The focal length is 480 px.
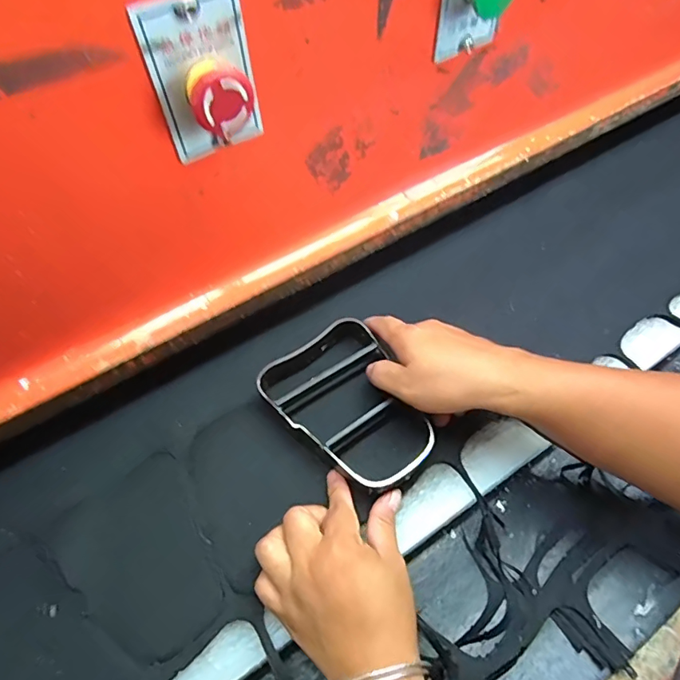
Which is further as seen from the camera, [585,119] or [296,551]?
[585,119]

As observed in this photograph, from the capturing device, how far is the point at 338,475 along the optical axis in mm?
385

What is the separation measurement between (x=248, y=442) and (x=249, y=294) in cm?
12.8

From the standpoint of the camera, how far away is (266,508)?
388 millimetres

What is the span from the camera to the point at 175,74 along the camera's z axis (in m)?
0.274

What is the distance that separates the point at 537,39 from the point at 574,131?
103 mm

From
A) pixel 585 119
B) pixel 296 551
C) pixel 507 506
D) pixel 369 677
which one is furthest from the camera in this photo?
pixel 585 119

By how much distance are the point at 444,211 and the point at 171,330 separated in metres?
0.289

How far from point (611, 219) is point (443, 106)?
0.275 meters

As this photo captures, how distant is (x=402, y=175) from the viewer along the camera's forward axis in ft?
1.535

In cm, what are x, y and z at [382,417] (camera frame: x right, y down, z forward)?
(3.5, 6.4, 39.7)

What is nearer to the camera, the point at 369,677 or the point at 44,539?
the point at 369,677

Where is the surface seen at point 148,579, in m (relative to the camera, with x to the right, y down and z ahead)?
(-0.138, 0.174, 0.350)

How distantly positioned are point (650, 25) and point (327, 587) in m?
0.633

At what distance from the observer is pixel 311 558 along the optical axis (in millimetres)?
320

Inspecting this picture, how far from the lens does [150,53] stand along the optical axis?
26.0 cm

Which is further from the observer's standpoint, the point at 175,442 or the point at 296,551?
the point at 175,442

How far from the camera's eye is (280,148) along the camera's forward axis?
13.85 inches

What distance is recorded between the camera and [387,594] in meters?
0.308

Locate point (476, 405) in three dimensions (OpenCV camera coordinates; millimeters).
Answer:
(99, 48, 353)

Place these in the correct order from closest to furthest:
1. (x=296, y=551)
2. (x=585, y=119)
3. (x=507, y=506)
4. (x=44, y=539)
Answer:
(x=296, y=551)
(x=44, y=539)
(x=507, y=506)
(x=585, y=119)

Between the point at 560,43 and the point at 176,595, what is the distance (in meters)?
0.613

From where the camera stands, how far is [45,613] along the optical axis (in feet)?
1.125
